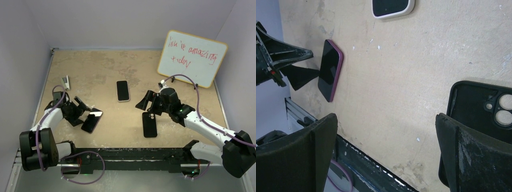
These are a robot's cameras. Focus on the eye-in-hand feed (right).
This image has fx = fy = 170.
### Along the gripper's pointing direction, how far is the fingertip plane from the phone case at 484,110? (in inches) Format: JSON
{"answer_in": 1.2}

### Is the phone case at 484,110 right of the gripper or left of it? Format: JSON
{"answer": "right"}

